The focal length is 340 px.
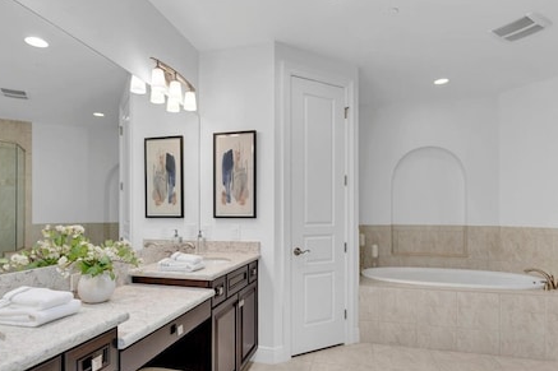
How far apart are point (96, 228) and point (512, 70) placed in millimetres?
4044

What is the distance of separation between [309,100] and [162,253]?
1.80 metres

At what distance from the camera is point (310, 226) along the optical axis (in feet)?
9.94

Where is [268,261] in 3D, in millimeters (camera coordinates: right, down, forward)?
(-88, 649, 2801)

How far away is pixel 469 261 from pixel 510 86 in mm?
2068

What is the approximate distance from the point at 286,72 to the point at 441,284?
2.44 m

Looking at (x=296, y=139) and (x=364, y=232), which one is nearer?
(x=296, y=139)

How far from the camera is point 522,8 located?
2.57 meters

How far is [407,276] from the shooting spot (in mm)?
4229

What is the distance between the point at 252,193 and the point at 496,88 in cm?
321

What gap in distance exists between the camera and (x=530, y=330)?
293cm

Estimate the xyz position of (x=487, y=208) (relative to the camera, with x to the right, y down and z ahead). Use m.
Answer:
(2.53, 0.30, 4.26)

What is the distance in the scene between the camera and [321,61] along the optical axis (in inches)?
127

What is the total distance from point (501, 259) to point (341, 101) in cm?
271

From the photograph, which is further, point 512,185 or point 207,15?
point 512,185

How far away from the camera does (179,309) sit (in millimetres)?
1481

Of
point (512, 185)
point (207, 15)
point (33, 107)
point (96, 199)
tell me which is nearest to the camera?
point (33, 107)

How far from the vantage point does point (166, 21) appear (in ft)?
8.69

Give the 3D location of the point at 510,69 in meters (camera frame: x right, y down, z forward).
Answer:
(2.29, -1.13, 3.62)

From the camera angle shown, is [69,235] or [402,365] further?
[402,365]

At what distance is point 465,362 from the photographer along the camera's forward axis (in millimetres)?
2795

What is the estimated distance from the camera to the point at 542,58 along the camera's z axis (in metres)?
3.35

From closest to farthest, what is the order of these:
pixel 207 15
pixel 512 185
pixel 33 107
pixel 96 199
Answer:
1. pixel 33 107
2. pixel 96 199
3. pixel 207 15
4. pixel 512 185
